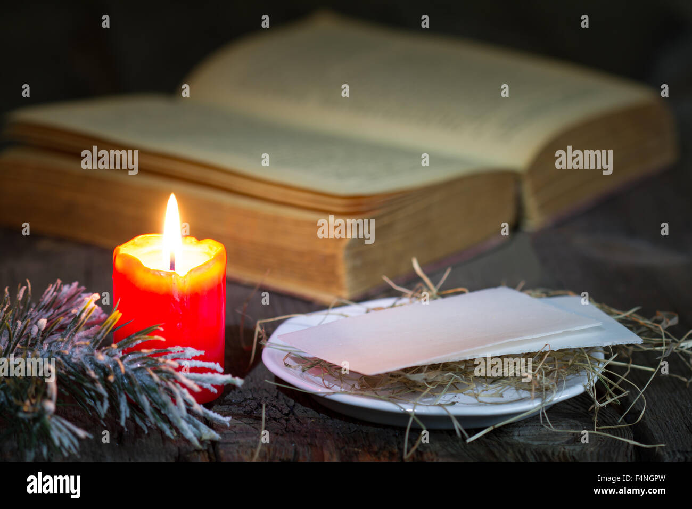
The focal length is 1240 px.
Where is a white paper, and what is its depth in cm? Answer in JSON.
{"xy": [436, 331], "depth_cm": 55.2}
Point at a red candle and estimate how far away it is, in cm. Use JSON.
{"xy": [173, 290], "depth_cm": 53.4}
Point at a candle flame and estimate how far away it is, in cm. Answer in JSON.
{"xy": [172, 237], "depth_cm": 55.1}
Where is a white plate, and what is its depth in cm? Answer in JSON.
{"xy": [403, 411], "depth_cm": 52.0}
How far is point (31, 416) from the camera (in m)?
0.490
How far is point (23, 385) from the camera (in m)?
0.509
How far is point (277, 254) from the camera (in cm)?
75.3
